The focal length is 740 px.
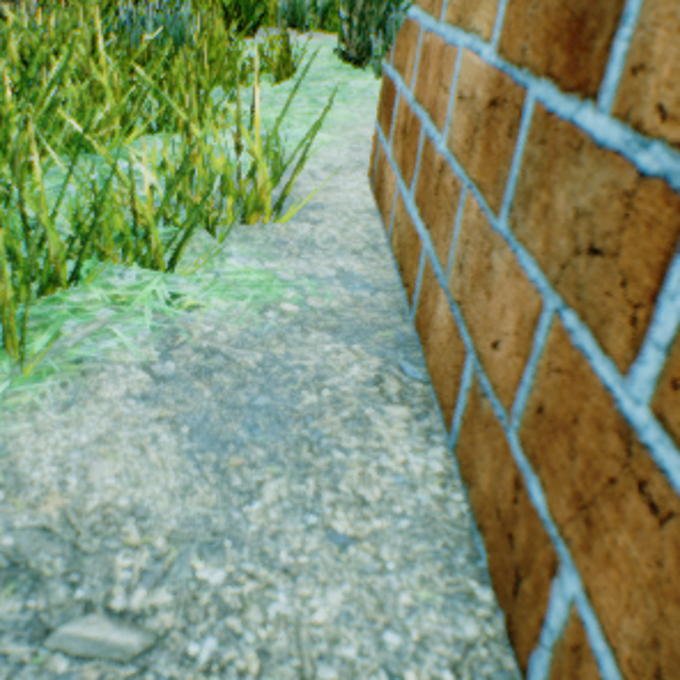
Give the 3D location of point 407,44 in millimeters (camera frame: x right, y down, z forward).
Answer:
(100, -472, 1173)

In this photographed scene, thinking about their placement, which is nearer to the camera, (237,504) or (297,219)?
(237,504)

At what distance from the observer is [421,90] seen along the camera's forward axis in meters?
1.03

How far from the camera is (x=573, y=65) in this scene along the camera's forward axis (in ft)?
1.70

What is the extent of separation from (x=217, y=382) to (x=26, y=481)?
9.9 inches

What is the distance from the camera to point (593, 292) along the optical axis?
47 centimetres

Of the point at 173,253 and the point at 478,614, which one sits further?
the point at 173,253

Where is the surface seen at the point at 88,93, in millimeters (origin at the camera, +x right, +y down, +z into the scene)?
(-546, -537, 1492)

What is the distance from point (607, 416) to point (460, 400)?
0.97 feet

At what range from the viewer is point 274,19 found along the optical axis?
13.0 feet

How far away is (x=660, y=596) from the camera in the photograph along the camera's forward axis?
1.25 ft

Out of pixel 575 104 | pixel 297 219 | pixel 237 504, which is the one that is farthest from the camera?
pixel 297 219

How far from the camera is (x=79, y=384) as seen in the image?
2.60 ft

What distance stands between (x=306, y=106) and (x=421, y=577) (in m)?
1.82

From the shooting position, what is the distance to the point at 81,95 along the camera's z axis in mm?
1489

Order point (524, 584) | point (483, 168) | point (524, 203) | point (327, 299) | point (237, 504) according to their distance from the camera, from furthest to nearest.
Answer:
1. point (327, 299)
2. point (483, 168)
3. point (237, 504)
4. point (524, 203)
5. point (524, 584)

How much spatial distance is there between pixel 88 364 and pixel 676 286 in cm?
64

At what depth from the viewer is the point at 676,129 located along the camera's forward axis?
388mm

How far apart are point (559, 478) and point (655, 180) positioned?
0.20 metres

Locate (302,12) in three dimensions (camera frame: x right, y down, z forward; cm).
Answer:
(-22, -172, 377)

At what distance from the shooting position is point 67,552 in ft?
1.92

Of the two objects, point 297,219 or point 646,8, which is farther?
point 297,219

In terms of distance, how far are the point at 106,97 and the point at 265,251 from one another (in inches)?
26.9
